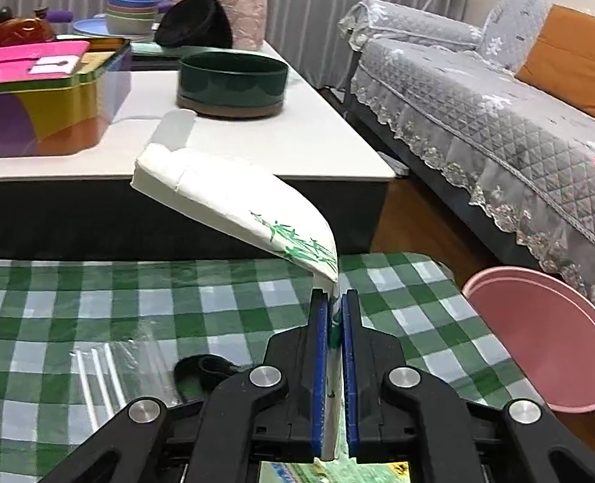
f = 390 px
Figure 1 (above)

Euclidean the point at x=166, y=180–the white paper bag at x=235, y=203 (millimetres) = 22
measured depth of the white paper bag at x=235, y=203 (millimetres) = 114
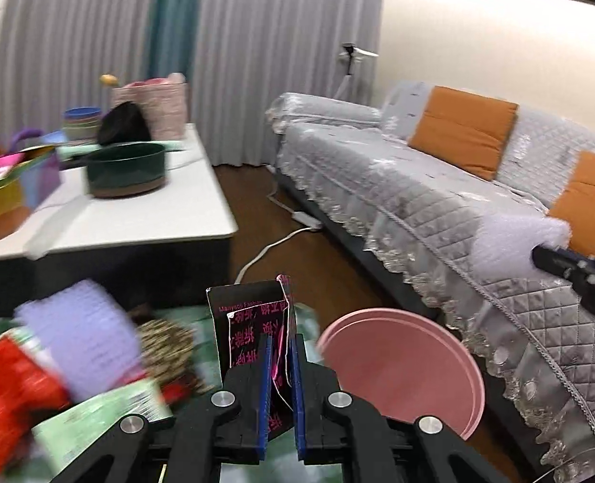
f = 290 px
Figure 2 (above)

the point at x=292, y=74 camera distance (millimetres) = 1955
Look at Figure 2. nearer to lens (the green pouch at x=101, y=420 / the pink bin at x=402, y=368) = green pouch
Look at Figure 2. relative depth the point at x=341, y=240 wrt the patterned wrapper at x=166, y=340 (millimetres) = 910
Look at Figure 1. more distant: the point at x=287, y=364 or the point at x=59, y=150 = point at x=59, y=150
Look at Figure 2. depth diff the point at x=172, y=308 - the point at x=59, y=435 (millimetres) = 196
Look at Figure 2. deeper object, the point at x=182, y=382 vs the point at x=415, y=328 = point at x=415, y=328
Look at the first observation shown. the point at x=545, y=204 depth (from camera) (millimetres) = 714
